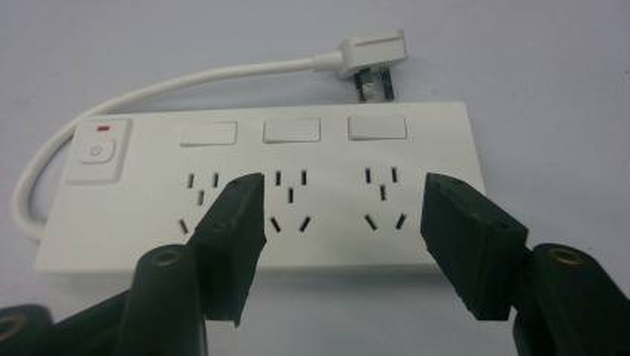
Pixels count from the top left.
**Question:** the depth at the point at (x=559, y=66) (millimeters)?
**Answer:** 204mm

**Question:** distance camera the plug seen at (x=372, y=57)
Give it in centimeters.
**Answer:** 17.5cm

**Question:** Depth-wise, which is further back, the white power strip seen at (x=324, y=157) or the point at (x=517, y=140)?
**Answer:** The point at (x=517, y=140)

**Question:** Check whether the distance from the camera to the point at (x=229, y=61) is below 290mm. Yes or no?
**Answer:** Yes

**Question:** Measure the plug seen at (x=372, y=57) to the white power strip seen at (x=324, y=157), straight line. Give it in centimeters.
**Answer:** 6.3cm

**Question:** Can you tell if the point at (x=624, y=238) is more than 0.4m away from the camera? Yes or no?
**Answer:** No

